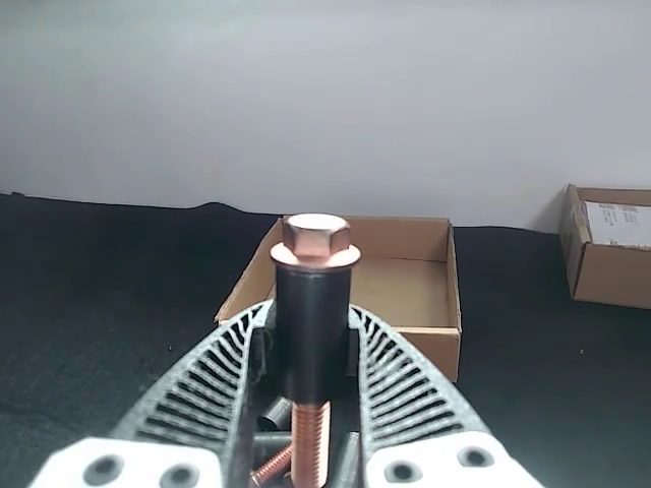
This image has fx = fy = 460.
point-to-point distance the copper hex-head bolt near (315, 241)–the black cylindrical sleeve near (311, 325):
0.022 m
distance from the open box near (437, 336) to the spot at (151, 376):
0.199 m
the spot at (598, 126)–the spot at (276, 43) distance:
0.299 m
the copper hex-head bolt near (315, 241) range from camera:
0.111 m
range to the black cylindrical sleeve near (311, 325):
0.115 m
